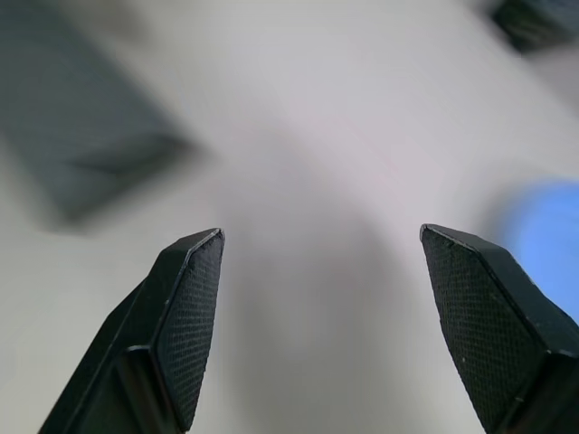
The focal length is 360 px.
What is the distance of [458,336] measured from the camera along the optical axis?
8.0 cm

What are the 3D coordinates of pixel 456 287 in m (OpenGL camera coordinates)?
(0.039, -0.016, -0.081)

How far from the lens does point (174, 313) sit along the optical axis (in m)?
0.06

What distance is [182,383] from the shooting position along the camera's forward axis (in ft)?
0.22

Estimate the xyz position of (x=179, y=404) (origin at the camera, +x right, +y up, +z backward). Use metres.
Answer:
(-0.020, -0.035, -0.066)

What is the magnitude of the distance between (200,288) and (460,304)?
57mm

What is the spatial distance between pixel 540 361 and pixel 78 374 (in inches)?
2.84

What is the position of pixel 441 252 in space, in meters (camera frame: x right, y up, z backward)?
(0.039, -0.009, -0.089)

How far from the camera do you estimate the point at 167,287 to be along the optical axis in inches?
2.60

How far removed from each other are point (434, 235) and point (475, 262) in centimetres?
2.2

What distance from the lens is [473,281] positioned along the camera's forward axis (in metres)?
0.07

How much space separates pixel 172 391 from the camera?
63 millimetres

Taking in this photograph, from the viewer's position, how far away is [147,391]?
5.9 cm

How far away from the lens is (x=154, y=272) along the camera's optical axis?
0.229 ft

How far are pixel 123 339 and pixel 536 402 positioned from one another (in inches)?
2.68

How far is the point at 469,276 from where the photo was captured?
0.246 feet
